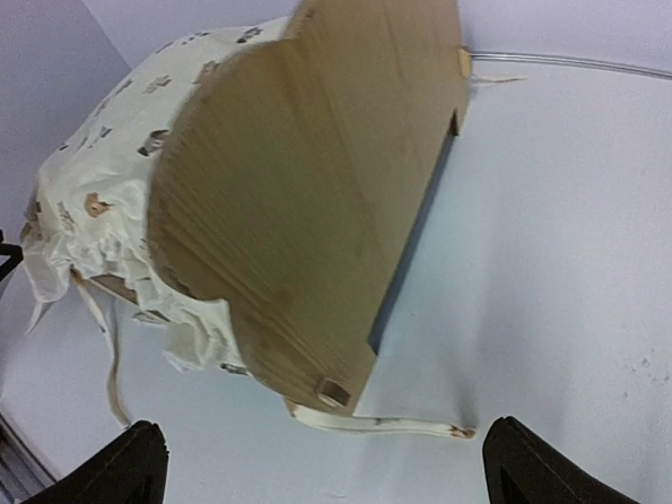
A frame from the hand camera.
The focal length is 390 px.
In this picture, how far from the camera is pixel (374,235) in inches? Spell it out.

ten inches

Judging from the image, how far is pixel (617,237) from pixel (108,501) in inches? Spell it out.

sixteen inches

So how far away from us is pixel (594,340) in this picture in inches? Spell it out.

ten inches

